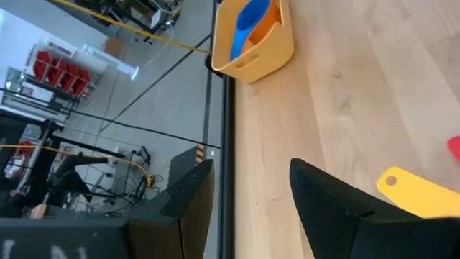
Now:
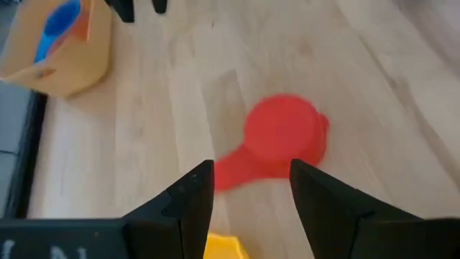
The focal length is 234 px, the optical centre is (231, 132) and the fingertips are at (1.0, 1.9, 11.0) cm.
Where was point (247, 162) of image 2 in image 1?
out of view
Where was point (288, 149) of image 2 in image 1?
out of view
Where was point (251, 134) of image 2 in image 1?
out of view
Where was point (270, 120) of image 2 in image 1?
out of view
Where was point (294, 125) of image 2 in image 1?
out of view
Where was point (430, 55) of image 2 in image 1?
out of view
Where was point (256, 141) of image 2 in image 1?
out of view
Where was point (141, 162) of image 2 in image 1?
[353, 135]
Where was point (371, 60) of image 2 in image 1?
out of view
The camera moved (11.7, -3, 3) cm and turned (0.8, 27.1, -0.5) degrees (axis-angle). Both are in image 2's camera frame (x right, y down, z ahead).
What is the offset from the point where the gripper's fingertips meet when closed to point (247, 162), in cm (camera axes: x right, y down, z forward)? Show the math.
In image 1: out of view, so can't triangulate
Estimated depth ≈ 24.0 cm
Right of the camera = (x - centre x) * depth / focal length = (247 - 231) * 24.0 / 234 = 1.6 cm
Down from the camera = (y - centre y) * depth / focal length = (162 - 132) * 24.0 / 234 = 3.1 cm
From the fingertips = (right, down, depth) - fingertips = (1.6, 3.1, 24.0) - (1.0, 1.9, 11.0) = (0.6, 1.2, 13.0) cm
Would the fingertips close on that exact spot? no
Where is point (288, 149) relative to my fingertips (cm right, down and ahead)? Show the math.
In image 1: out of view, so can't triangulate
Estimated depth ≈ 18.7 cm
Right of the camera = (x - centre x) * depth / focal length = (288 - 231) * 18.7 / 234 = 4.6 cm
Down from the camera = (y - centre y) * depth / focal length = (149 - 132) * 18.7 / 234 = 1.4 cm
From the fingertips = (right, down, depth) - fingertips = (4.6, 1.4, 18.7) - (1.0, 1.9, 11.0) = (3.6, -0.5, 7.7) cm
Would the fingertips close on that exact spot? no
